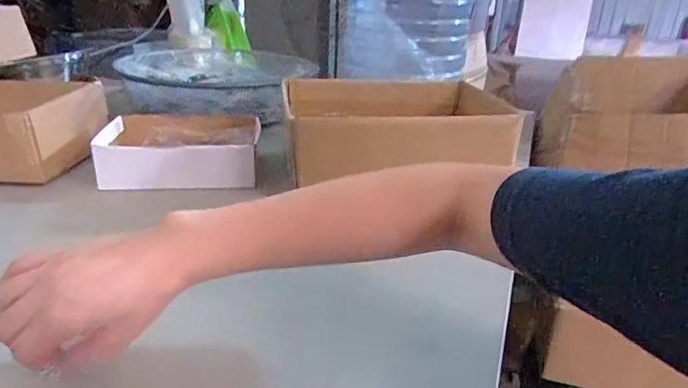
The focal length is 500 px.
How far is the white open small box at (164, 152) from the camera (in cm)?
77.1
